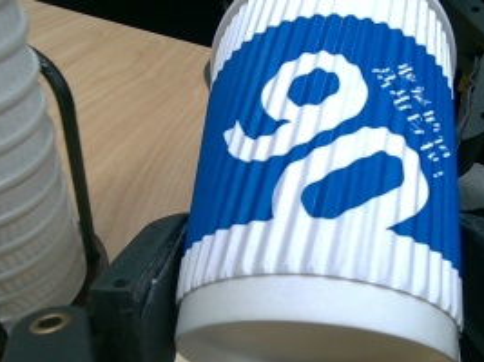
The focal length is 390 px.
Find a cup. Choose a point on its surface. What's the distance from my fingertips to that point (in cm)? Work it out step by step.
Where the fingertips would meet: at (313, 239), depth: about 11.2 cm
Cup: at (318, 295), depth: about 5.8 cm
Ahead = object depth - fingertip depth = 5.8 - 11.2 = -5.4 cm
Right of the fingertips: about -0.4 cm
Down from the fingertips: about 0.5 cm
Distance = sqrt(ahead^2 + right^2 + down^2) = sqrt((-5.4)^2 + (-0.4)^2 + 0.5^2) = 5.4 cm
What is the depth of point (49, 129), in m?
0.160
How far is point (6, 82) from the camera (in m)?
0.127
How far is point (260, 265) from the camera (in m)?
0.061
